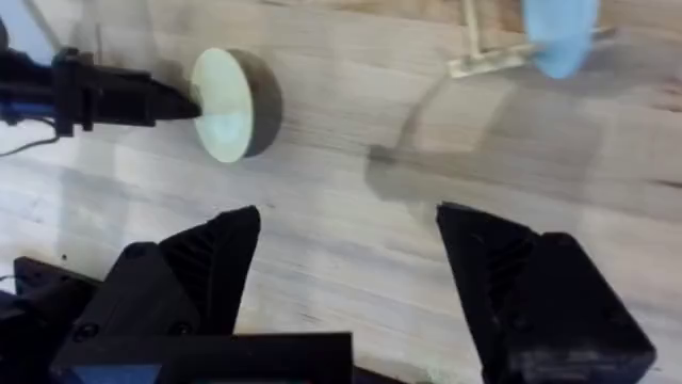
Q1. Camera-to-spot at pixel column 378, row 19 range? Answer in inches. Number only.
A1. 14.4

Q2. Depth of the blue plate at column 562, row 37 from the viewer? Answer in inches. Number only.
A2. 10.4

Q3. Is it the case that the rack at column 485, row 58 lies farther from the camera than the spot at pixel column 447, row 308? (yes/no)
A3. No

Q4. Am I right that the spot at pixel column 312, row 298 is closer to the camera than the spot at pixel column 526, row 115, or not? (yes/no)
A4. No

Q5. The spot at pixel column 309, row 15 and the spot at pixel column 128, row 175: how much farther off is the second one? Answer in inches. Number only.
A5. 3.9

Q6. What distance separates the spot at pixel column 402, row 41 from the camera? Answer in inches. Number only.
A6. 14.3

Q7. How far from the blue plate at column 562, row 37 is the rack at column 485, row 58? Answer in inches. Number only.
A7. 2.9

